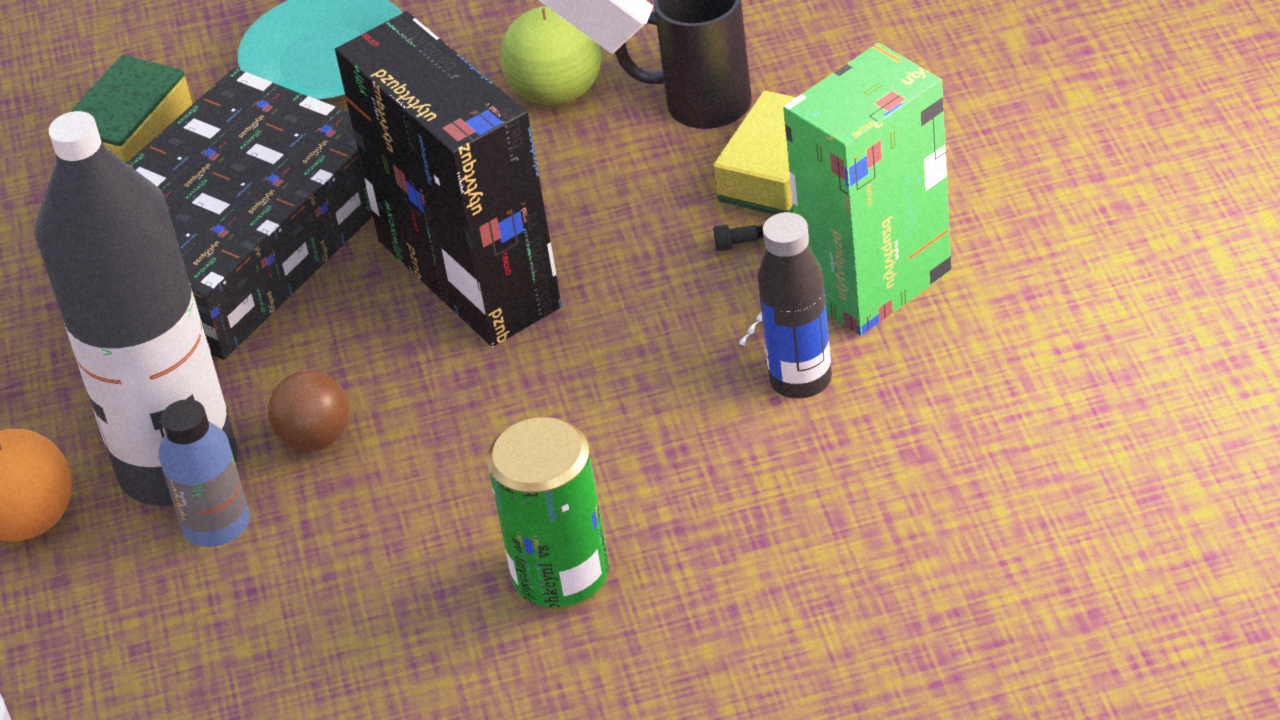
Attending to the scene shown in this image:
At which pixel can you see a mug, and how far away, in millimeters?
(699, 61), 2307 millimeters

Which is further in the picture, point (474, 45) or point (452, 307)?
point (474, 45)

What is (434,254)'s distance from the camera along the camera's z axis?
7.250 feet

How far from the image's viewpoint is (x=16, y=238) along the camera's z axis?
235.1cm

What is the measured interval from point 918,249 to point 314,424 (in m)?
0.446

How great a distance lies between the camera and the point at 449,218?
7.039 feet

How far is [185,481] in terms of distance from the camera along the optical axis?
6.725 feet

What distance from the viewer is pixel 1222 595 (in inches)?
77.41

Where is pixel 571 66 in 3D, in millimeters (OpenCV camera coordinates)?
(-53, -227, 2347)

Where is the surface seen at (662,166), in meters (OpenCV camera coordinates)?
(0.017, -0.148, 2.328)

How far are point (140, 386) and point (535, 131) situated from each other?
460 mm

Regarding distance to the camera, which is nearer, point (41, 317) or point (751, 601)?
point (751, 601)

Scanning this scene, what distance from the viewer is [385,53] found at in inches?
85.02

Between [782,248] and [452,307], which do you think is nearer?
[782,248]

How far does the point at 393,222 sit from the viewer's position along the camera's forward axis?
7.385 ft

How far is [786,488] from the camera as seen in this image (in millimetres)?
2075

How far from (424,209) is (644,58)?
320mm

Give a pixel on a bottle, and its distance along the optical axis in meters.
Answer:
(124, 303), 1.993 meters

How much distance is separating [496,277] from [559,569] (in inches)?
10.63
